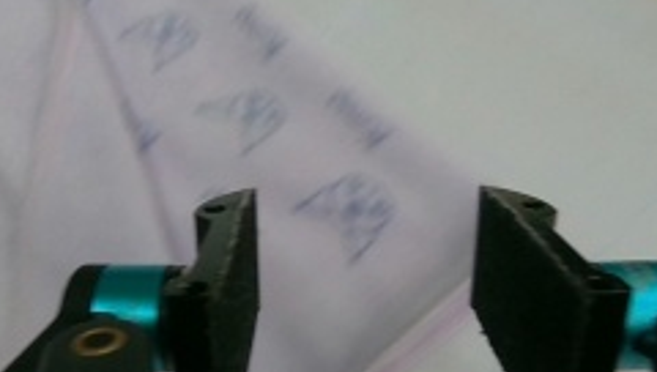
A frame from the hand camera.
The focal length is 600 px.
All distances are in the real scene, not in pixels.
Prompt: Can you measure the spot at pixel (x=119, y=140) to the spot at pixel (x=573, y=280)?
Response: 17.9 cm

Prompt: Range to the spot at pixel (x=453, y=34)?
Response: 23.6 cm

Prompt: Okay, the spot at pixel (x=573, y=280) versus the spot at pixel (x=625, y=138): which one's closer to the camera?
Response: The spot at pixel (x=573, y=280)

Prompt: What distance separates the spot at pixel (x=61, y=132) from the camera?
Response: 21.9 cm

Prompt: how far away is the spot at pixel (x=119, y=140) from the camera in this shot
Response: 21.6 cm

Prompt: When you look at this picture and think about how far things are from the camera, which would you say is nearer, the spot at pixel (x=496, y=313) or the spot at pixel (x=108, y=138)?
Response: The spot at pixel (x=496, y=313)

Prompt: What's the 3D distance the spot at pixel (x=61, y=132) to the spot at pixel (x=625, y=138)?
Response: 20.3 cm

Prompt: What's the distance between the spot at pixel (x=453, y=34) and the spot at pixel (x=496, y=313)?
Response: 16.0 cm

